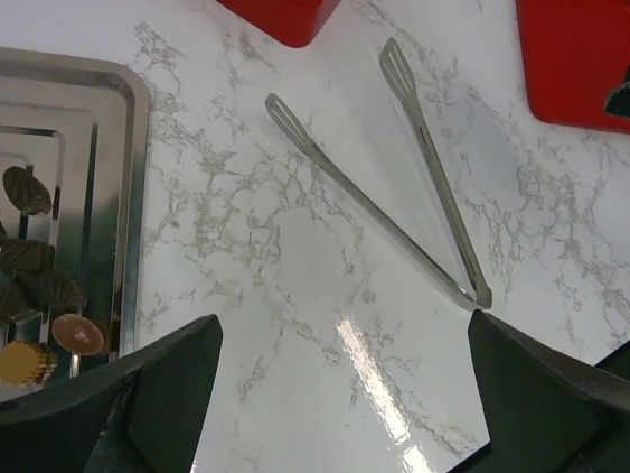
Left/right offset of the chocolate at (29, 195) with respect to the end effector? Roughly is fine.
left 24 cm
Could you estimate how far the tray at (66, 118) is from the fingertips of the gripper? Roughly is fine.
34 cm
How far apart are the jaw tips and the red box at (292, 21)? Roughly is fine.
35 cm
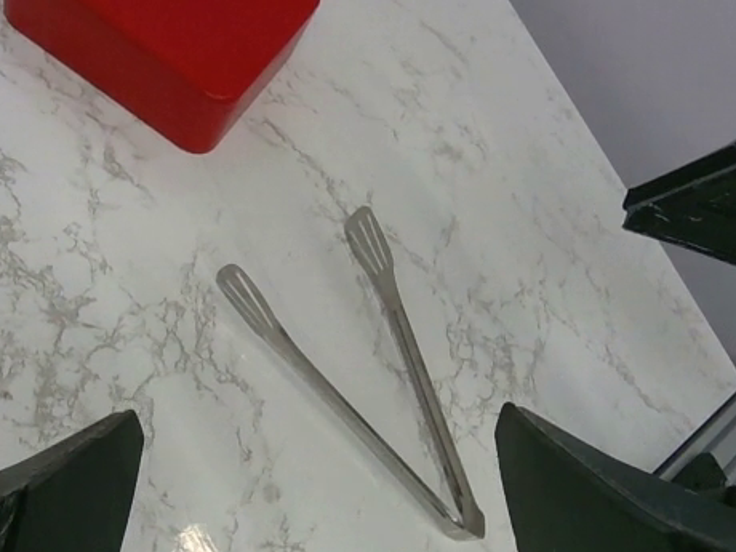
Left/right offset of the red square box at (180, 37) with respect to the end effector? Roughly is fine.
left 10 cm
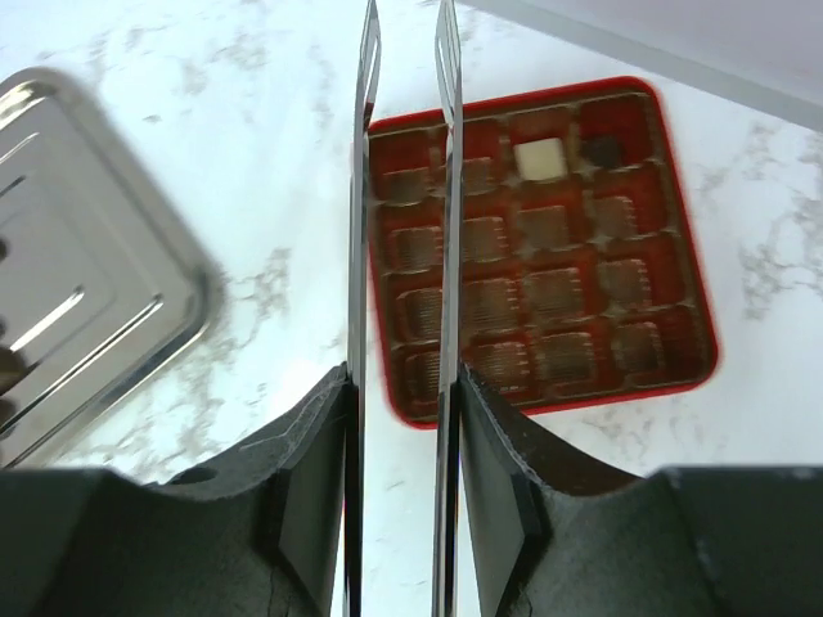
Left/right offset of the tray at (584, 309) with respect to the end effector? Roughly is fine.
right 12 cm
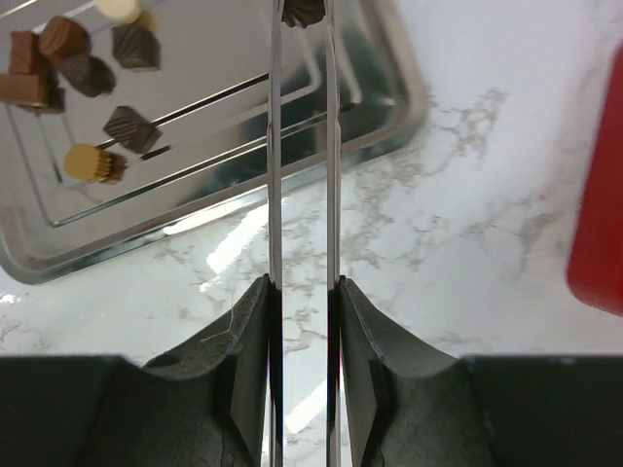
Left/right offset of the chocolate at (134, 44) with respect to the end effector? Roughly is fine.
left 12 cm
